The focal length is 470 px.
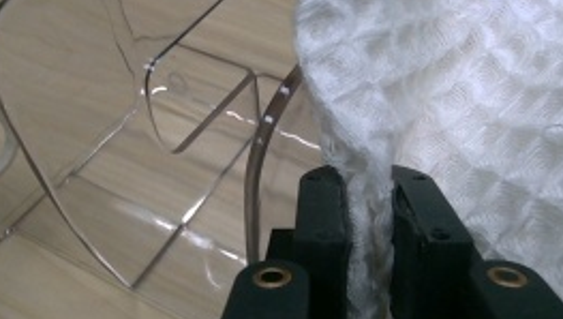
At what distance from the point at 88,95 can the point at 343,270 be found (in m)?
0.282

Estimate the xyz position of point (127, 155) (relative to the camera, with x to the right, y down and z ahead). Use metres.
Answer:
(-0.090, -0.002, 0.282)

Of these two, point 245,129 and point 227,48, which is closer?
point 245,129

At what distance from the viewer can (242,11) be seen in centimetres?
36.7

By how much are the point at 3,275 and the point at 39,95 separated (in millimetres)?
129

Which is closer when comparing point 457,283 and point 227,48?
point 457,283

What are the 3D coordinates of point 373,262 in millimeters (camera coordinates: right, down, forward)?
(18, 20, 90)

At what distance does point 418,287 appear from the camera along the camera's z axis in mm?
72

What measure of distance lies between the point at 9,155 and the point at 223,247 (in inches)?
5.74

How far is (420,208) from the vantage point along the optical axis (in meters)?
0.080

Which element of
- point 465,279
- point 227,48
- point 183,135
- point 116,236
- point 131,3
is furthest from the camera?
point 131,3

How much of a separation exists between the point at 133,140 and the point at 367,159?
0.221m

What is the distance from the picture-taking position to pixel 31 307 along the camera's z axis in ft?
0.743

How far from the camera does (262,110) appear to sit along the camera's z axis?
29.9 cm

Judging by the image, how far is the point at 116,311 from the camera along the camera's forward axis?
22.2 cm

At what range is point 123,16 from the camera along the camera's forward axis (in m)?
0.370

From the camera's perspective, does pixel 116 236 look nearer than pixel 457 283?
No

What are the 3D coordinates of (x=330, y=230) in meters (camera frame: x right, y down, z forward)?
(0.008, 0.012, 0.077)

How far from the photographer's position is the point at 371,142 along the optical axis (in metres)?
0.096

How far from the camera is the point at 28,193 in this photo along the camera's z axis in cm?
26.8

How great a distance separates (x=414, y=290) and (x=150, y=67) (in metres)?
0.292

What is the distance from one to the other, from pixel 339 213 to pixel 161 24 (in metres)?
0.316

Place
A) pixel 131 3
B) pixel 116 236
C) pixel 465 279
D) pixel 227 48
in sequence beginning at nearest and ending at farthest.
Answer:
1. pixel 465 279
2. pixel 116 236
3. pixel 227 48
4. pixel 131 3
